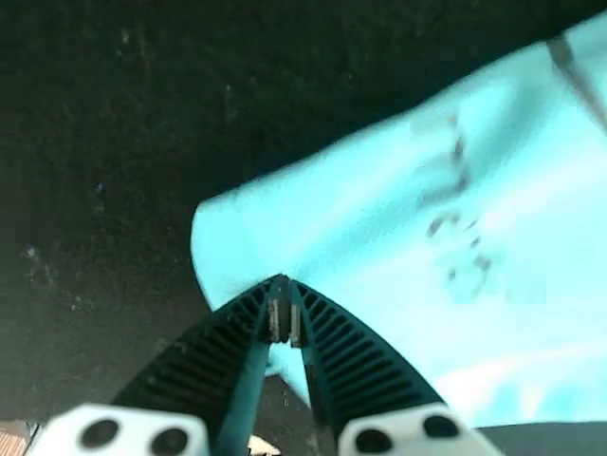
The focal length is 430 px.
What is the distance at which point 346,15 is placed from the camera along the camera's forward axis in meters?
0.118

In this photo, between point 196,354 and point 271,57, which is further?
point 271,57

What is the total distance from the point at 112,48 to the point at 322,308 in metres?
0.099

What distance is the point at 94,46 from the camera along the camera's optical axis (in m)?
0.129

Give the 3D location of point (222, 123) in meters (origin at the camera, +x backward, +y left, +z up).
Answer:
(-0.141, 0.025, 0.032)

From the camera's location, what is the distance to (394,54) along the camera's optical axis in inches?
4.83

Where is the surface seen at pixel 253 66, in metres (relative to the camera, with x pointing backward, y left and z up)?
(-0.129, 0.013, 0.046)

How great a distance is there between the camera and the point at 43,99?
141 mm

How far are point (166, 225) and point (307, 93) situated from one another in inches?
3.06

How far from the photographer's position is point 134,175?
0.510 feet

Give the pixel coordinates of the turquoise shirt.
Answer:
(398, 257)

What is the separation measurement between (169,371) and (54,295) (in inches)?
5.54

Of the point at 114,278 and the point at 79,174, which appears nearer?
the point at 79,174

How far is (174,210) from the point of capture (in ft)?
0.539

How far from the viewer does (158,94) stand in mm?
137

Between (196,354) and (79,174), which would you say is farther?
(79,174)

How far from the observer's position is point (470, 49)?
119mm

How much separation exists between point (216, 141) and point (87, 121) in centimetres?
4.3
